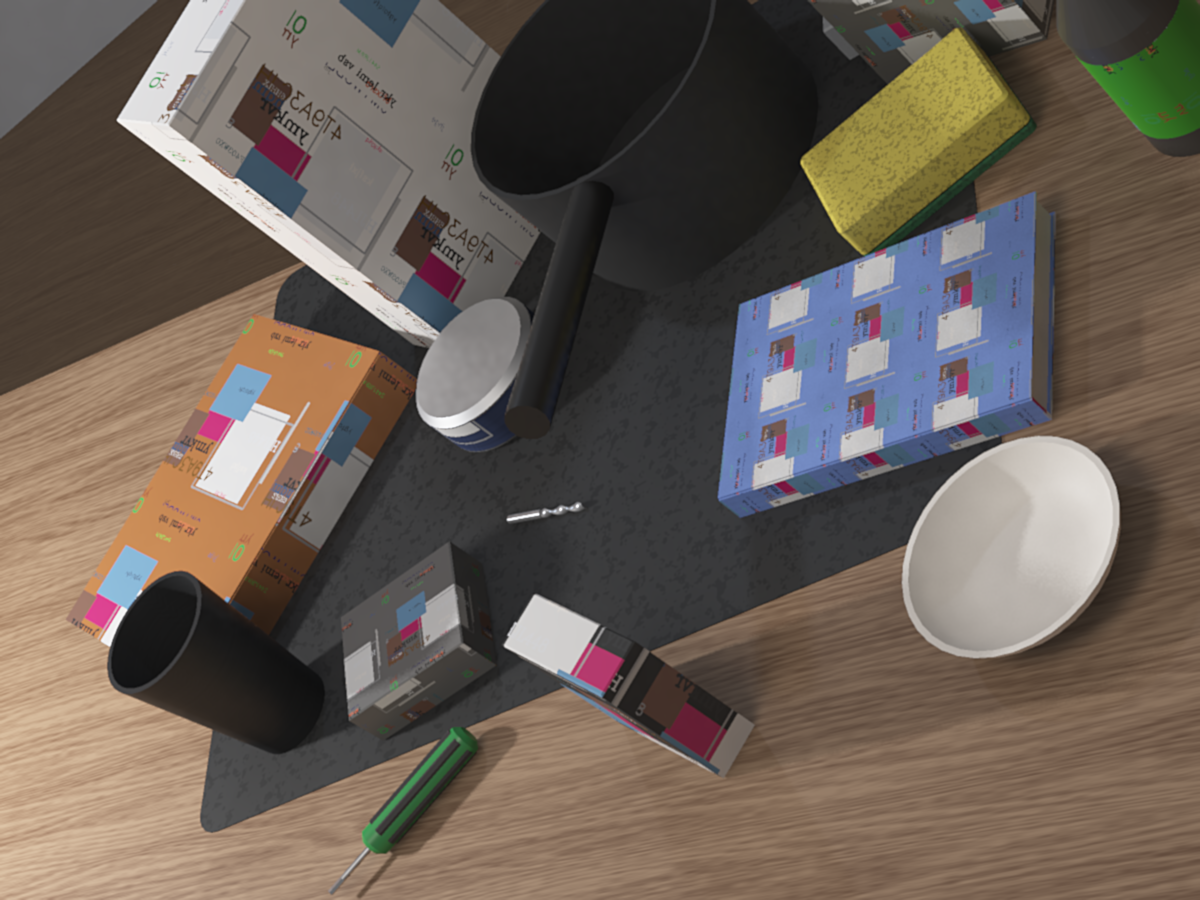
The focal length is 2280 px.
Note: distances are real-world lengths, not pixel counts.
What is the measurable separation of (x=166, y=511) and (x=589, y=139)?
1.134ft

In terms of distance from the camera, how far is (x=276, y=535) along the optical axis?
4.299ft

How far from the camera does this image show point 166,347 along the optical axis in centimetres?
157.8

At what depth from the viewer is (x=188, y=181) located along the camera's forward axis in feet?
11.410

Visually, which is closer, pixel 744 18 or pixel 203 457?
pixel 744 18

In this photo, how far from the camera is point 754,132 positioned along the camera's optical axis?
1188mm

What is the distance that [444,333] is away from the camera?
50.91 inches

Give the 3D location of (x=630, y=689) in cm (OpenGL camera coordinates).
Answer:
(1.3, -10.3, -98.4)

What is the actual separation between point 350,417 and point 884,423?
1.282 feet

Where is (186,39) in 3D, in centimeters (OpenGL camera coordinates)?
(-22.2, 22.0, -122.4)

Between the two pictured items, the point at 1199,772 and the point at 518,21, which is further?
the point at 518,21

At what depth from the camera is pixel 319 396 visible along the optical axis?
1.348 metres

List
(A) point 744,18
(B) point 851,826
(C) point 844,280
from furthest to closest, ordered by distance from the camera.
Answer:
(A) point 744,18, (C) point 844,280, (B) point 851,826

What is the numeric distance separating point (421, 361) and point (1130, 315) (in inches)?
19.26

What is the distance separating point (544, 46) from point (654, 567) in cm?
33.6

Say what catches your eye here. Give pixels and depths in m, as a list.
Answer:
- box (628, 684): 0.983 m

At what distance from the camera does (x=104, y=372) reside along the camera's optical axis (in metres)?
1.620

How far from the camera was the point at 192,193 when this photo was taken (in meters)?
3.448
